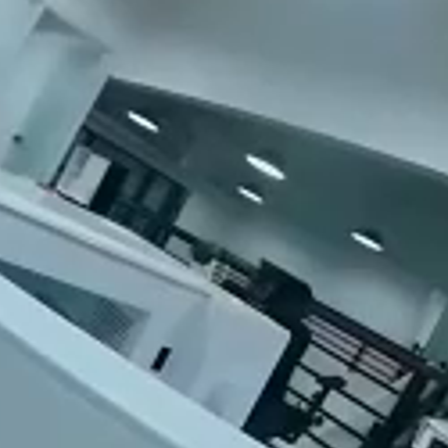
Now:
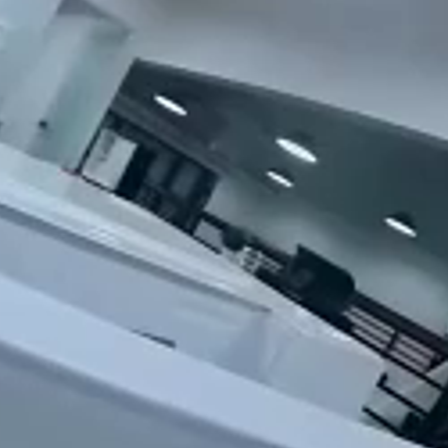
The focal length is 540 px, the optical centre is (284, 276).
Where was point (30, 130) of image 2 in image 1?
[4, 145]
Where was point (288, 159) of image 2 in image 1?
[257, 176]
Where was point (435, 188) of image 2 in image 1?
[399, 205]
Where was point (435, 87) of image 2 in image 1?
[395, 111]
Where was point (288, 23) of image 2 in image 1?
[258, 47]
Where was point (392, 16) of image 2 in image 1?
[356, 42]
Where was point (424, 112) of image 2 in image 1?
[385, 135]
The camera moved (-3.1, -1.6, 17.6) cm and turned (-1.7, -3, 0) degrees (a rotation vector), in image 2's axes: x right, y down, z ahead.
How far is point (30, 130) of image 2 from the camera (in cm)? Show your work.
In image 1: (4, 145)
Lens distortion: too large to triangulate
Estimated depth ≈ 510.1 cm
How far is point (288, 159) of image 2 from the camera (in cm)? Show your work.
In image 1: (257, 176)
Lens distortion: small
Corrected for the turn = (257, 176) rotated by (1.7, 3, 0) degrees = (285, 159)
Disparity in x = 285 − 288 = -3 px, too small to triangulate
Estimated depth ≈ 541.9 cm
